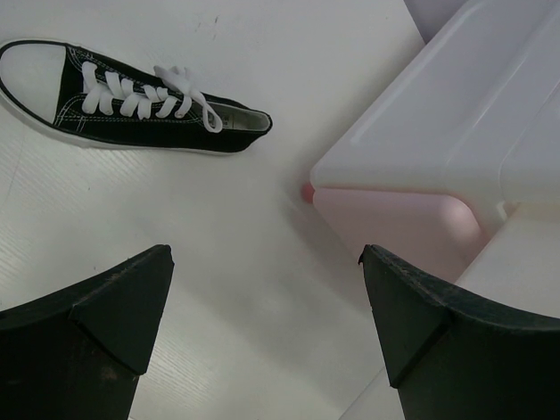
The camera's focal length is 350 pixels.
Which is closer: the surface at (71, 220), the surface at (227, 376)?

The surface at (71, 220)

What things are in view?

A black and white lace-up shoe, a white object with a pinkish part, and two black gripper fingers are on or above a pale surface.

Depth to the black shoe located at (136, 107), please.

Approximately 32.2 centimetres

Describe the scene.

A black canvas shoe with white laces and a white toe cap lies on a pale surface at the upper left. A large smooth white object with a pinkish part fills much of the right side. Two dark gripper fingers reach in from the bottom, with nothing held between them.

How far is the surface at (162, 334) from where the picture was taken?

Approximately 41.2 centimetres

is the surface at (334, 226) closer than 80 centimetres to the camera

Yep

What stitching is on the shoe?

White contrast stitching

